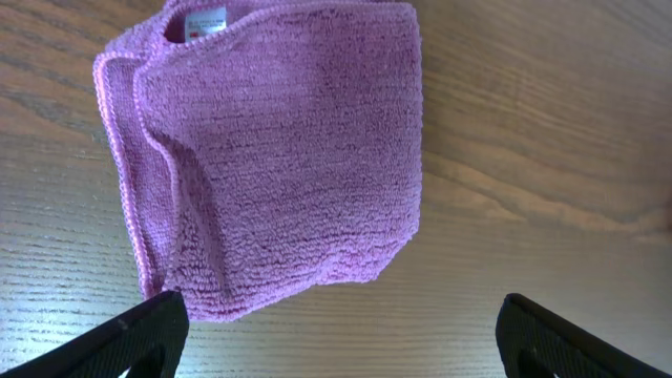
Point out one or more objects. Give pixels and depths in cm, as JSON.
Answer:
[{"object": "white label", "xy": [206, 19], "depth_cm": 14.8}, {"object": "table", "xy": [546, 125], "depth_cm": 27.0}, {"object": "purple cloth", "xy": [279, 158], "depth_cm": 16.1}]

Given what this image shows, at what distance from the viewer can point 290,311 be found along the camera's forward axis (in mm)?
198

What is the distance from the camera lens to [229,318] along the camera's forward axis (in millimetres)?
139

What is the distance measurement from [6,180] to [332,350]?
0.186 m

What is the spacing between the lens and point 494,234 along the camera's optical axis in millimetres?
253

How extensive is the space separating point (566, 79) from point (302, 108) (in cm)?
23.6

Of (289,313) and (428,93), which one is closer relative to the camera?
(289,313)

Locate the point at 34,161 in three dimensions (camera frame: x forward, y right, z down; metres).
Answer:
(0.152, -0.137, -0.013)

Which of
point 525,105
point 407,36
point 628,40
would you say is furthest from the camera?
point 628,40

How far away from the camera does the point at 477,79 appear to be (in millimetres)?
243

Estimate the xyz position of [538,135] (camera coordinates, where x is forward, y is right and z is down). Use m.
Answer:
(0.267, 0.158, -0.042)

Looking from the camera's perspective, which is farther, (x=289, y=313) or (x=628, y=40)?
(x=628, y=40)

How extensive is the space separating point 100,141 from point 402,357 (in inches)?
8.56

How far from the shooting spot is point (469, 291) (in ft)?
0.808

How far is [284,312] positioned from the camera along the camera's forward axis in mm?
196

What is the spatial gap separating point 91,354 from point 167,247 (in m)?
0.088

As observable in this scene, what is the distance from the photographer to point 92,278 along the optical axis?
0.162m

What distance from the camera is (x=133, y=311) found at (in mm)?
79
